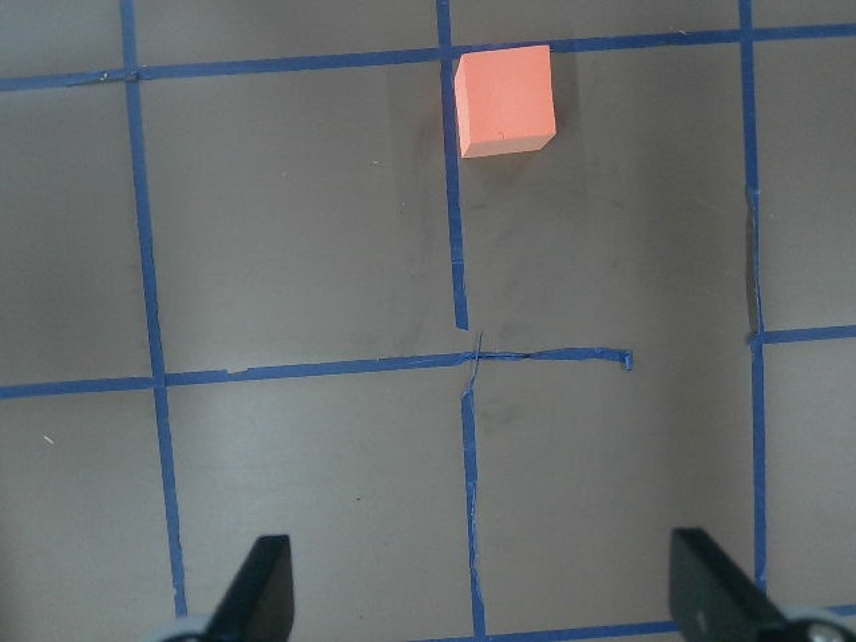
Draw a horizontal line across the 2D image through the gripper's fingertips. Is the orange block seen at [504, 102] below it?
No.
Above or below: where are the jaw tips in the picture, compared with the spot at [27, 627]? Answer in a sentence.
In the picture, the jaw tips are above the spot at [27, 627].
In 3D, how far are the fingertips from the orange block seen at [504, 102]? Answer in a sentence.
The gap between the jaw tips and the orange block seen at [504, 102] is about 13.5 in.
